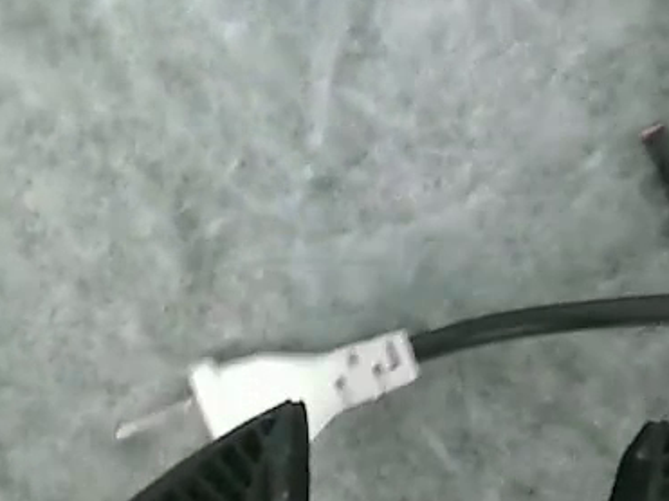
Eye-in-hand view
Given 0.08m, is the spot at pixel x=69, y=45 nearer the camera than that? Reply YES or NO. NO
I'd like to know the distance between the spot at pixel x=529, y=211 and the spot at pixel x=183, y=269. roughly 0.065m
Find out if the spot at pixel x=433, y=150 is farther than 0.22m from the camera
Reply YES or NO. NO
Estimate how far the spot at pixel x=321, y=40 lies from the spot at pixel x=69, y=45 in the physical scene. roughly 0.042m
